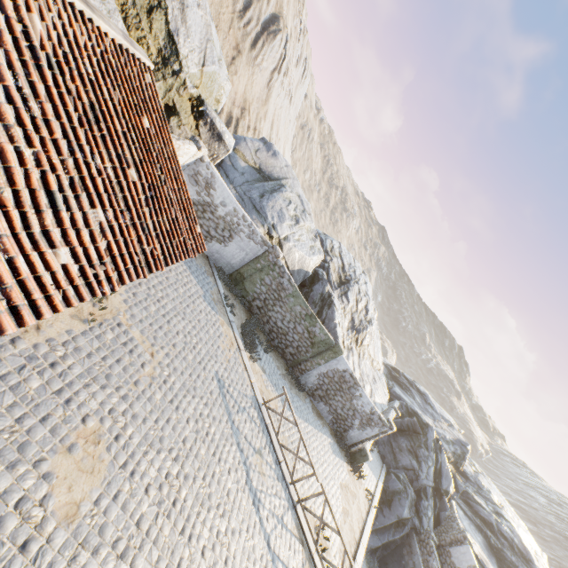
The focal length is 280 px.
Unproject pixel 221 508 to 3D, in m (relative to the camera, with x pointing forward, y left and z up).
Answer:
(7.38, 1.63, -5.82)

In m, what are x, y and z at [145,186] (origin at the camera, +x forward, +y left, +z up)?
(5.14, 2.50, 1.76)

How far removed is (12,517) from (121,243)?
4.32 meters

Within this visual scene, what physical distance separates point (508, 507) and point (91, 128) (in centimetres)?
4629

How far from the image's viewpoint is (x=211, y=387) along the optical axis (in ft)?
31.4

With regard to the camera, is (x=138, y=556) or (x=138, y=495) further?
(x=138, y=495)

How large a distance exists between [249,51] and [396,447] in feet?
138

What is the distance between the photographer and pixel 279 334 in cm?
1579

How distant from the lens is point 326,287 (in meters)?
18.7

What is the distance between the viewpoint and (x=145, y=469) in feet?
20.3

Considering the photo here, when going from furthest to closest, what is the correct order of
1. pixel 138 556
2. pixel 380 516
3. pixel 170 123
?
pixel 380 516, pixel 170 123, pixel 138 556

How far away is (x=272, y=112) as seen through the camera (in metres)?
37.6

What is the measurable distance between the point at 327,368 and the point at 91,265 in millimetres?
14224

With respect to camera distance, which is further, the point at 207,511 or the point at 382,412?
the point at 382,412

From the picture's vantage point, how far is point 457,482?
89.2 feet

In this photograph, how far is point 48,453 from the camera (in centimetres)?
491

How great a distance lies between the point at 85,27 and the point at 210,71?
10.3 metres

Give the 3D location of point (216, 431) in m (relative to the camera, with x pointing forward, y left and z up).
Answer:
(8.69, 2.05, -4.52)

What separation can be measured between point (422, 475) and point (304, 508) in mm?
16983

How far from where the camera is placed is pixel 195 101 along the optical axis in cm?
1239

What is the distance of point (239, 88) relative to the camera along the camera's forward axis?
3020 centimetres

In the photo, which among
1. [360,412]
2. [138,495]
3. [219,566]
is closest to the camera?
[138,495]
